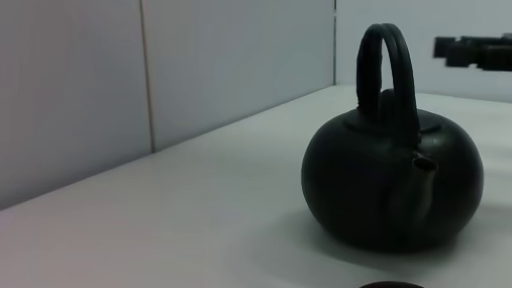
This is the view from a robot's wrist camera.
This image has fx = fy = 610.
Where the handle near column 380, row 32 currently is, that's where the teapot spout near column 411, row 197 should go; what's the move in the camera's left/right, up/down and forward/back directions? 0.016 metres to the left, then 0.107 metres up, then 0.035 metres forward
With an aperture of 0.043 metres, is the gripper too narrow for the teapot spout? no
